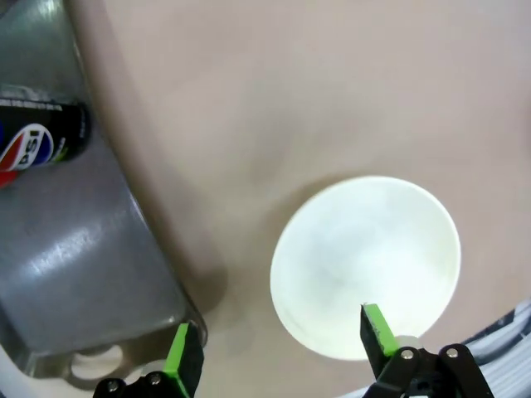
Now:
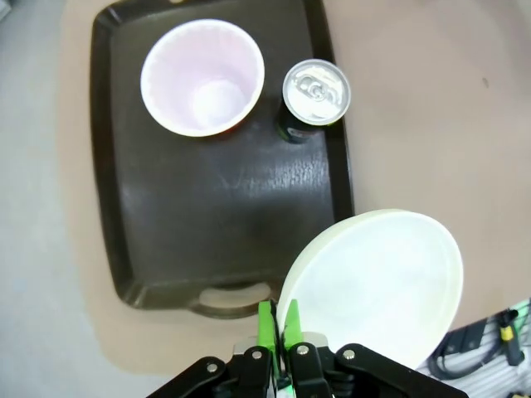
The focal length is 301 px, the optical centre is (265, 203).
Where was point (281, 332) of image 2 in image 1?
on the gripper
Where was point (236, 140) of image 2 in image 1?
[25, 184]
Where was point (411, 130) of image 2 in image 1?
[244, 58]
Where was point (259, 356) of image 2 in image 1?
on the gripper
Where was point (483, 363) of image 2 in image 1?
[523, 335]
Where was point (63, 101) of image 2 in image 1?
out of view
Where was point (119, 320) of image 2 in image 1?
[42, 385]
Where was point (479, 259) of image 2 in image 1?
[468, 242]
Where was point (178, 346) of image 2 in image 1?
out of view
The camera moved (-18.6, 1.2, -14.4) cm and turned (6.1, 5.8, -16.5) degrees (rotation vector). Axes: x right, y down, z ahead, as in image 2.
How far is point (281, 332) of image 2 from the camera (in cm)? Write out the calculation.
Same point in image 1: it moves with the camera, so can't triangulate
Depth ≈ 11.4 cm
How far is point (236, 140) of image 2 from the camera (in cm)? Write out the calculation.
Same point in image 1: (25, 184)
Lens distortion: too large to triangulate
Depth ≈ 33.0 cm
